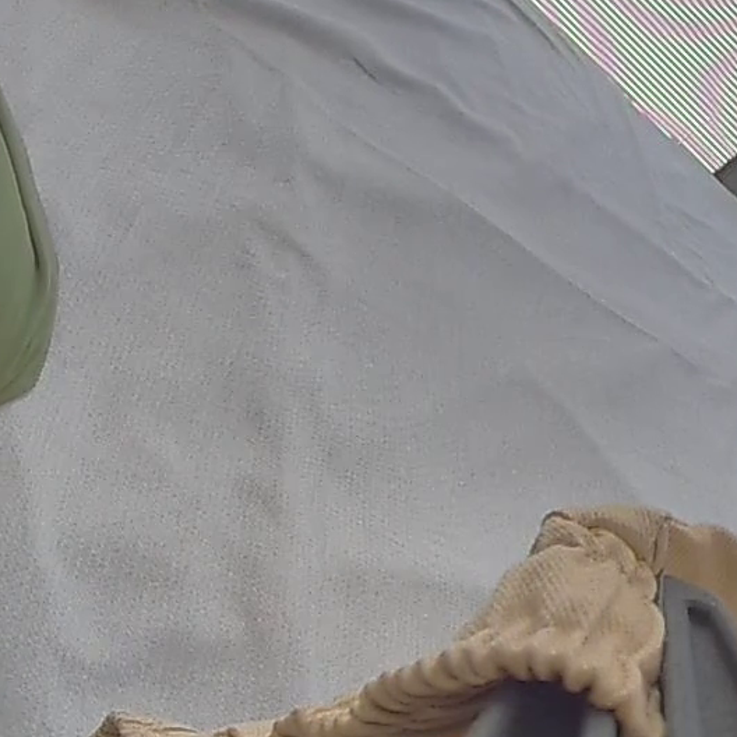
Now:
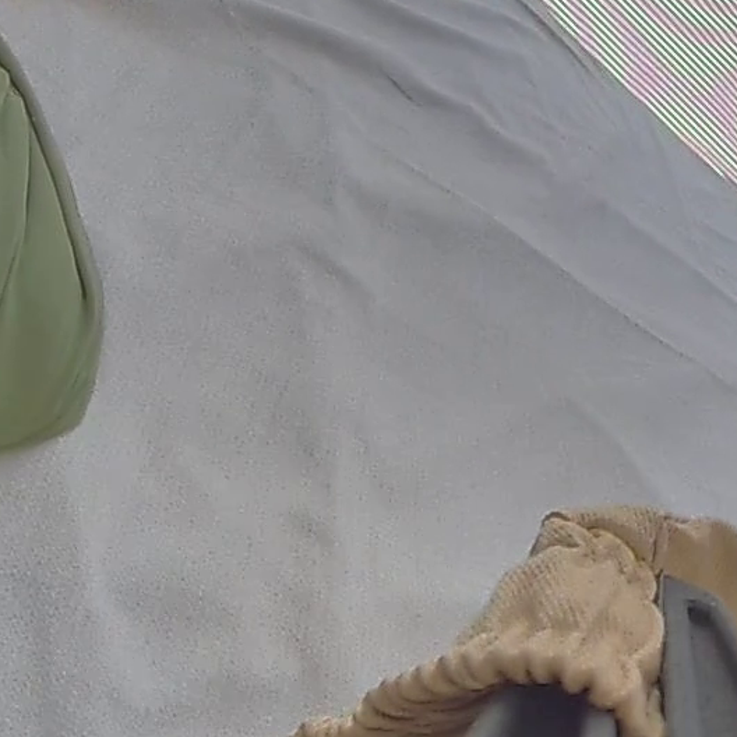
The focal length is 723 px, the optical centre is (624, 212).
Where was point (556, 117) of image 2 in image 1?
[523, 99]
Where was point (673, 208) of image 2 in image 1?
[642, 190]
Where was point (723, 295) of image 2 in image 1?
[690, 276]
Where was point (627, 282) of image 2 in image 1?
[591, 261]
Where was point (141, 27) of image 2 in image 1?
[102, 6]
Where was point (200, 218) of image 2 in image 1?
[156, 192]
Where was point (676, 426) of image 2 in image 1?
[636, 403]
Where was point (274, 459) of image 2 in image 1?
[224, 427]
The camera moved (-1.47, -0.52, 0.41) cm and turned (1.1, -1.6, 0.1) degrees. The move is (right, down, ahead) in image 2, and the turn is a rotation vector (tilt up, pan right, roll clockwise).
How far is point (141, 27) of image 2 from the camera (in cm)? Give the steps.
In image 1: (102, 6)
Lens distortion: too large to triangulate
Depth by eye: about 32.5 cm
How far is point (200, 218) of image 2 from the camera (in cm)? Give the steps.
In image 1: (156, 192)
Lens distortion: too large to triangulate
Depth by eye: about 29.2 cm
